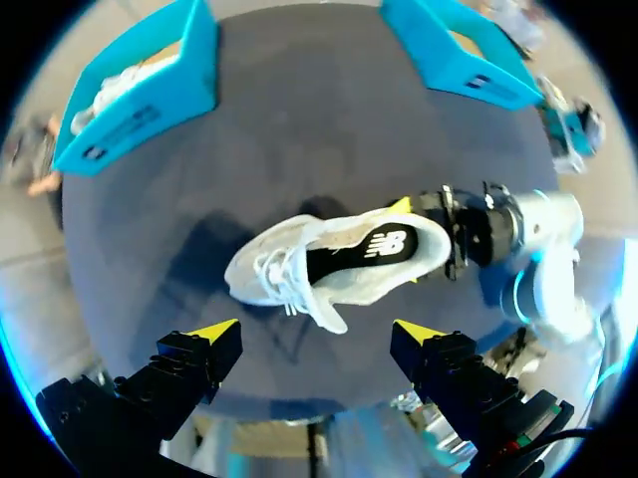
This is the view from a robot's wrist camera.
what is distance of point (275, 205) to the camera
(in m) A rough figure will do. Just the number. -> 0.30
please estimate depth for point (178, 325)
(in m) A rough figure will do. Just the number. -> 0.31
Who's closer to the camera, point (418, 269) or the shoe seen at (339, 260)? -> point (418, 269)
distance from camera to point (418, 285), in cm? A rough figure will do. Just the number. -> 33
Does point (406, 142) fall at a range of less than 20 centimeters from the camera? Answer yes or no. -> no
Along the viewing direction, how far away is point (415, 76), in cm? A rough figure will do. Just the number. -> 29
